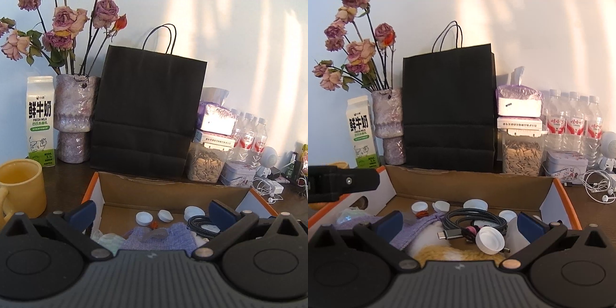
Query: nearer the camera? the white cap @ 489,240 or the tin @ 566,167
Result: The white cap
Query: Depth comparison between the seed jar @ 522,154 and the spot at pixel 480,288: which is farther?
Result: The seed jar @ 522,154
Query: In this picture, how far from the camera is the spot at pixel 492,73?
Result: Approximately 37.5 centimetres
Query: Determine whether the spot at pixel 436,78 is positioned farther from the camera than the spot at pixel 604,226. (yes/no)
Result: Yes
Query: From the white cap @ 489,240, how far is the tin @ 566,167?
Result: Approximately 31.6 centimetres
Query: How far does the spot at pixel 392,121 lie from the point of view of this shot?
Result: Approximately 48.8 centimetres
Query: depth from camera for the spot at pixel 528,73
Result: Approximately 45.4 centimetres
